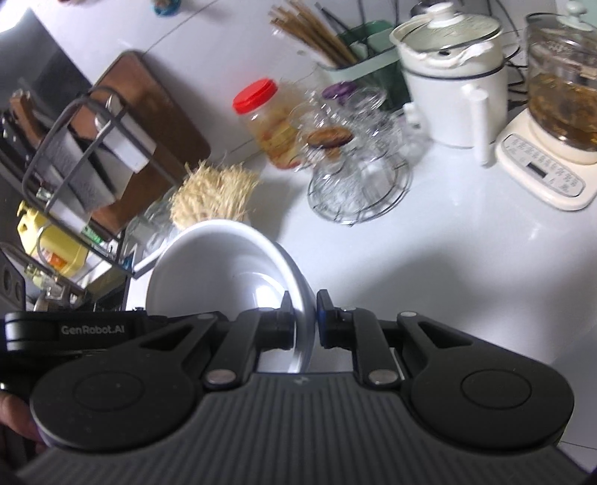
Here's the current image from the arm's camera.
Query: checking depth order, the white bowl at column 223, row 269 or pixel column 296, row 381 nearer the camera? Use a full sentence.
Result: In the comparison between the white bowl at column 223, row 269 and pixel column 296, row 381, the closer to the camera is pixel column 296, row 381.
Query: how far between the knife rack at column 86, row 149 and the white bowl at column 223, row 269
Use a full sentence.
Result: The vector from the knife rack at column 86, row 149 to the white bowl at column 223, row 269 has a length of 16.8 inches.
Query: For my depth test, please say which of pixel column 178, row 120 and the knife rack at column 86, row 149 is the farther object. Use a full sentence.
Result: Looking at pixel column 178, row 120 and the knife rack at column 86, row 149, the one further back is pixel column 178, row 120.
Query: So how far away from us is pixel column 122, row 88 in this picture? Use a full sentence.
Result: Pixel column 122, row 88 is at a depth of 16.1 inches.
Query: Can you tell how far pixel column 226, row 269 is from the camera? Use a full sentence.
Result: In camera coordinates, pixel column 226, row 269 has a depth of 6.9 inches.
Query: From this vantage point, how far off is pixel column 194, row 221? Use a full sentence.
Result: Judging by eye, pixel column 194, row 221 is 17.0 inches from the camera.
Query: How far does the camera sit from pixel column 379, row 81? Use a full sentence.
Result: The camera sees pixel column 379, row 81 at a depth of 17.3 inches.
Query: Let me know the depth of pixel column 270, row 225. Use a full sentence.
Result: Relative to the camera, pixel column 270, row 225 sits at a depth of 18.9 inches.
